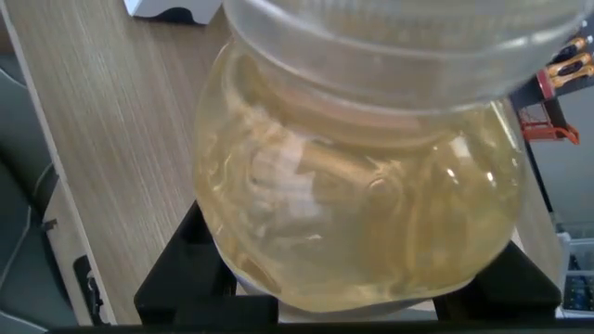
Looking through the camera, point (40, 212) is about 76.4 cm away.
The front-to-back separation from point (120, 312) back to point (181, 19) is 13.1 cm.
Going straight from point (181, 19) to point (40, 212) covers 69.4 cm.
